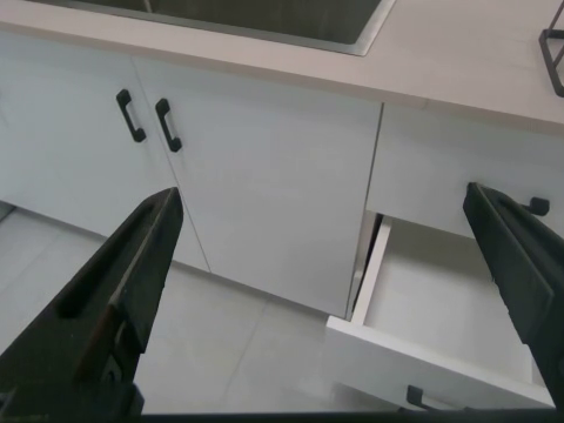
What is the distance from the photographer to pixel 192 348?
1.012 metres

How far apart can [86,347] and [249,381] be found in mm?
968

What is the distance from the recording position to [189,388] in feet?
3.135

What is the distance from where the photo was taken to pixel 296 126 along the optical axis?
1.796 ft

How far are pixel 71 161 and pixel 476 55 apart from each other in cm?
80.3

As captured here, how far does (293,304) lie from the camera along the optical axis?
1.067 metres

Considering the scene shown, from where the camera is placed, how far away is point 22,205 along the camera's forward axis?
3.785 ft

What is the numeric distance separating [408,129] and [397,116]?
0.073 ft

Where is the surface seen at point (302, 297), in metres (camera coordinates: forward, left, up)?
(0.921, -0.044, -0.203)

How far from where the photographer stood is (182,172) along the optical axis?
733mm

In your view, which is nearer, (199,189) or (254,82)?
(254,82)

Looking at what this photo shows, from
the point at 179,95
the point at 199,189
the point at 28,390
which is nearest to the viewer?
the point at 28,390

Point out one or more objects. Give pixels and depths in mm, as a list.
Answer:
- open drawer [438,311]: 690 mm

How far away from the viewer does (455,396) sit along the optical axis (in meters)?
0.523

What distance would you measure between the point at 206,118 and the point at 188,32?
4.73 inches

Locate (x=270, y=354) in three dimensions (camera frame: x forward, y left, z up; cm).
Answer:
(99.3, 3.2, -36.2)

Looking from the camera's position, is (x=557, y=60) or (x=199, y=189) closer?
(x=557, y=60)

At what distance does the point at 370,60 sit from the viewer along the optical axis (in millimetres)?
489
